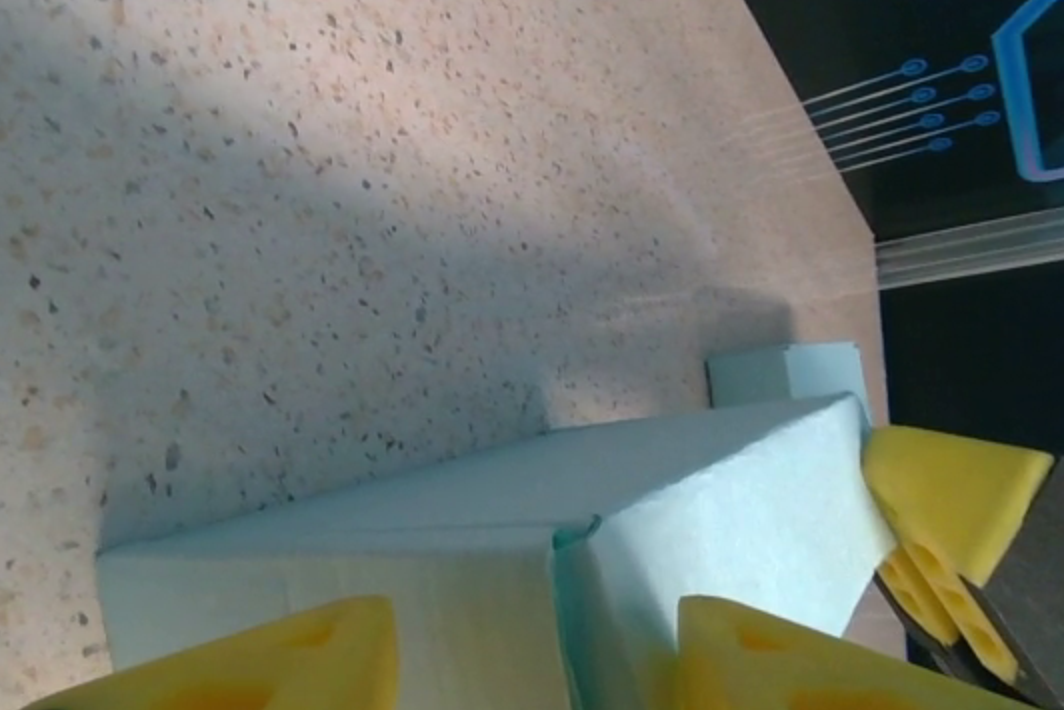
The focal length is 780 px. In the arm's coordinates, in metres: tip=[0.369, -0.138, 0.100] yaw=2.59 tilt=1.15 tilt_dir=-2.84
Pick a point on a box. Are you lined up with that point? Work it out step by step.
Box: pixel (731, 495)
Spot straight below the gripper: (530, 639)
Offset right in the picture: about 0.040 m
Offset up in the picture: about 0.020 m
Picture right, in the arm's axes = (cos(yaw), sin(yaw)) = (cos(2.59), sin(2.59)) = (-0.852, 0.524)
Picture up, in the arm's axes = (-sin(yaw), cos(yaw)) = (-0.524, -0.852)
Move = offset right * picture right + offset up * picture up = 0.040 * (-0.852, 0.524) + 0.020 * (-0.524, -0.852) = (-0.045, 0.004) m
Target = tip + move = (0.369, -0.138) + (-0.045, 0.004) = (0.324, -0.134) m
Length of the move = sqrt((-0.045)^2 + 0.004^2) = 0.045 m
Lined up (within 0.02 m)? 0.045 >= 0.02, so no
